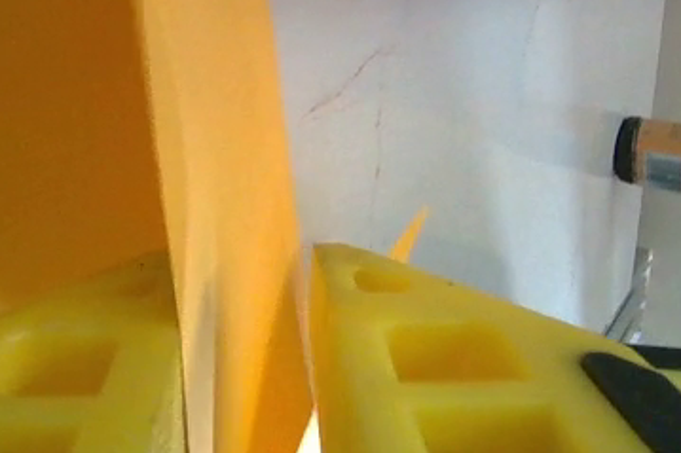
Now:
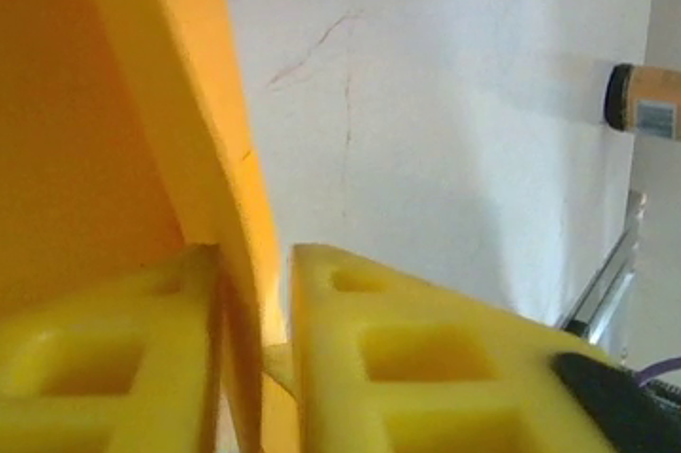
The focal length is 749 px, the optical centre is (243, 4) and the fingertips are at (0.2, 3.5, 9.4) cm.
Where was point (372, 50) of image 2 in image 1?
[401, 86]
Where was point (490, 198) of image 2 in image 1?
[506, 244]
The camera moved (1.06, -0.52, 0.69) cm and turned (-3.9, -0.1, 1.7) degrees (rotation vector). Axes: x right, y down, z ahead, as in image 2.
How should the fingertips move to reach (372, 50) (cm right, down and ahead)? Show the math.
Same point in image 1: (401, 86)
Lens distortion: small
With the camera's turn undone = (401, 86) rotated by (3.9, 0.1, -1.7) degrees = (403, 30)
Shift in x = 403 - 372 = 31 px
Pixels from centre = 403 - 243 = 160 px
Depth = (focal length × move right - pixels from centre × move ahead) / shift = (749 × 1.06 - 160 × 0.69) / 31 = (793.94 - 110.4) / 31 = 683.54 / 31 = 22.0 cm
Right of the camera = (x - centre x) × depth / focal length = (372 - 243) × 22.0 / 749 = 3.8 cm
Down from the camera = (y - centre y) × depth / focal length = (50 - 4) × 22.0 / 749 = 1.4 cm
Offset = (right, down, depth) - fingertips = (3.8, 1.4, 22.0) - (0.2, 3.5, 9.4) = (3.6, -2.1, 12.6) cm
Would the fingertips close on that exact spot? no
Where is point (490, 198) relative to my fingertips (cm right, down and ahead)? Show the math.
Same point in image 1: (506, 244)
Lens distortion: small
With the camera's turn undone = (506, 244) rotated by (3.9, 0.1, -1.7) degrees = (509, 181)
Shift in x = 509 - 490 = 19 px
Pixels from centre = 509 - 243 = 266 px
Depth = (focal length × move right - pixels from centre × move ahead) / shift = (749 × 1.06 - 266 × 0.69) / 19 = (793.94 - 183.54) / 19 = 610.4 / 19 = 32.1 cm
Right of the camera = (x - centre x) × depth / focal length = (490 - 243) × 32.1 / 749 = 10.6 cm
Down from the camera = (y - centre y) × depth / focal length = (198 - 4) × 32.1 / 749 = 8.3 cm
Offset = (right, down, depth) - fingertips = (10.6, 8.3, 32.1) - (0.2, 3.5, 9.4) = (10.4, 4.8, 22.7) cm
Would the fingertips close on that exact spot? no
